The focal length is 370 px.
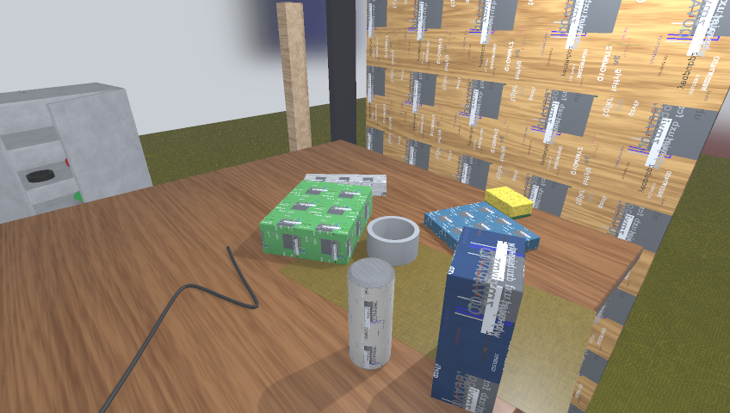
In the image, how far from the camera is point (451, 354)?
0.37m

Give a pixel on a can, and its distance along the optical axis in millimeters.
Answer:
[370, 311], 400 millimeters

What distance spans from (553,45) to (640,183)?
1.166ft

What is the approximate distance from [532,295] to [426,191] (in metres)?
0.40

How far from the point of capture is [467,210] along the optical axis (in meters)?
0.76

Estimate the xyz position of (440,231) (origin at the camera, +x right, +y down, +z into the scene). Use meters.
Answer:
(0.146, 0.049, 0.707)

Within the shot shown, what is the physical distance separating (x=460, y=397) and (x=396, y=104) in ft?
3.26

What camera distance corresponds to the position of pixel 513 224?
0.71 metres

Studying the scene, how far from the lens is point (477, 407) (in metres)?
0.39

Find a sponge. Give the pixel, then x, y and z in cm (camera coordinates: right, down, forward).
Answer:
[509,202], at (30.7, -0.8, 77.7)

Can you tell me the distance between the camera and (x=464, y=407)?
40.0 cm

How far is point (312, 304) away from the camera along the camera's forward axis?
1.801 ft

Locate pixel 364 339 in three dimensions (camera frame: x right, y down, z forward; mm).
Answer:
(-1, 153, 420)

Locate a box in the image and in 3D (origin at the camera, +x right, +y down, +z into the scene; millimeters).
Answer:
(478, 318), at (106, 105, 342)

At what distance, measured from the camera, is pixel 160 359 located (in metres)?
0.46

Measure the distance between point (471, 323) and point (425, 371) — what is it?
135 millimetres

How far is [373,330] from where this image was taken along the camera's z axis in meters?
0.41

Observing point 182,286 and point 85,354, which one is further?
point 182,286

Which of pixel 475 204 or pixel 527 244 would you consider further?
pixel 475 204

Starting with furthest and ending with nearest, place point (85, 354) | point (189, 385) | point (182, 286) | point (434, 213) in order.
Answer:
point (434, 213), point (182, 286), point (85, 354), point (189, 385)
